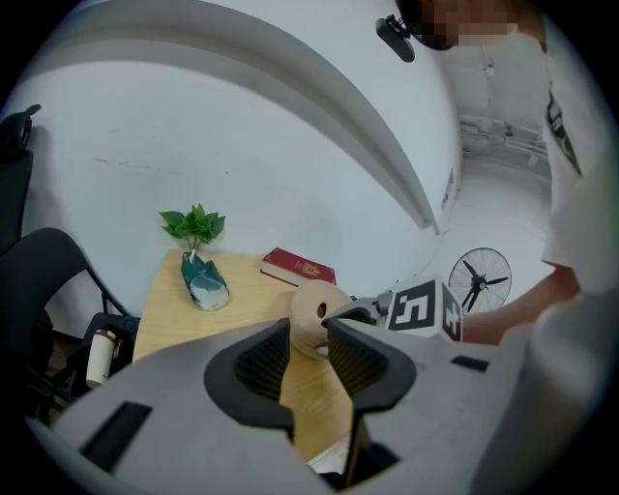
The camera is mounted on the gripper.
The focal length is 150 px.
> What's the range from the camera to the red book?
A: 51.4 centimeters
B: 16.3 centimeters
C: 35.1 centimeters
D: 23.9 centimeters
A
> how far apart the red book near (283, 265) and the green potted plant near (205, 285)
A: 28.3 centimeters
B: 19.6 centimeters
A
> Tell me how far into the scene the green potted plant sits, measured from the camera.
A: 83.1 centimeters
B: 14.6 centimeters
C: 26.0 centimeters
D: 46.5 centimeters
C
